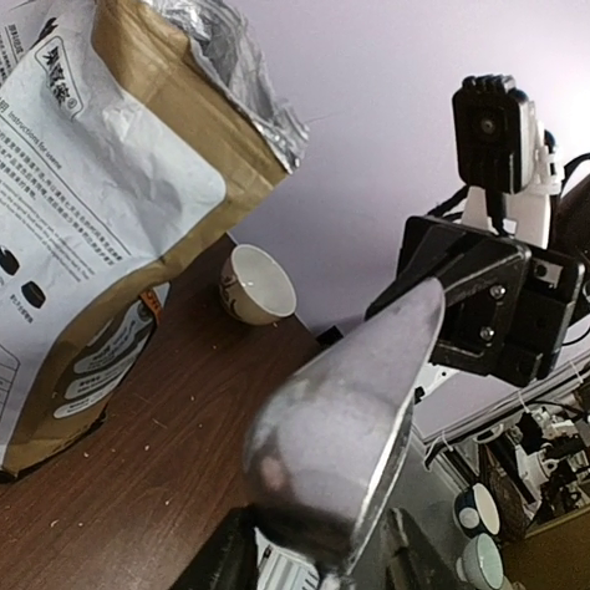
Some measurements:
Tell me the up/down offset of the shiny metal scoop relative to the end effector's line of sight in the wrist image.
1.3 inches up

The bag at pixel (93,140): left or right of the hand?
left

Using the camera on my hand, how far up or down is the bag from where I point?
3.5 inches up

